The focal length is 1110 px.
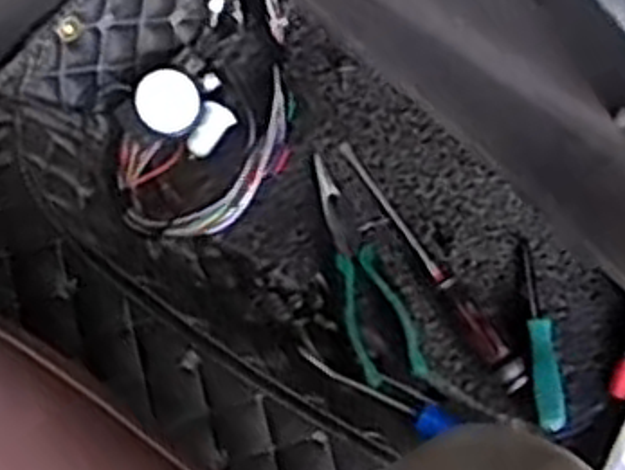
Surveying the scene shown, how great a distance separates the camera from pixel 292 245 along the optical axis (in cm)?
87.2

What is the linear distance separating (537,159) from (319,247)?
11.20 inches

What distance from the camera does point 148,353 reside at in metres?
0.752

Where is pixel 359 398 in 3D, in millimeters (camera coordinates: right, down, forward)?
(35, 120, 814)

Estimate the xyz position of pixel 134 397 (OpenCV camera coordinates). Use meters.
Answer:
(-0.118, 0.107, 0.740)

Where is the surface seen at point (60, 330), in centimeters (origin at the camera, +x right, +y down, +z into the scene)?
(-16.8, 6.4, 74.5)

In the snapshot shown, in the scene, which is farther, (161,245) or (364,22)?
(161,245)

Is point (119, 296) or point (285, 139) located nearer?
point (119, 296)

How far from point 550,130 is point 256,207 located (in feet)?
1.073

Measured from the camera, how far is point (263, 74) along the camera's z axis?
2.978 feet

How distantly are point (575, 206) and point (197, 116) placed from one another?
0.360 meters

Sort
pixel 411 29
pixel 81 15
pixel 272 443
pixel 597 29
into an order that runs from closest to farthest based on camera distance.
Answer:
pixel 597 29, pixel 411 29, pixel 272 443, pixel 81 15

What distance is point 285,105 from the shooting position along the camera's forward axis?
89.9 centimetres

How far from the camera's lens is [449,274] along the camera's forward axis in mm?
871

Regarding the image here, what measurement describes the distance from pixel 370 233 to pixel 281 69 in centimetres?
15.5

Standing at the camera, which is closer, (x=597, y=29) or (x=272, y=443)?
(x=597, y=29)

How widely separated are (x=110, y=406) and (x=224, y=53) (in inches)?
16.35

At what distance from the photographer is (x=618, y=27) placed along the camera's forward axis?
1.130ft

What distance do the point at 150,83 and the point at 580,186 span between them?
0.388 meters

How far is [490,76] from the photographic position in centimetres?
61.4

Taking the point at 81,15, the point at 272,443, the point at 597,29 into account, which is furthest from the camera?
the point at 81,15

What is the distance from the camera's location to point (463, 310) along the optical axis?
843 mm

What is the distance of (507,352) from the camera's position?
830 millimetres
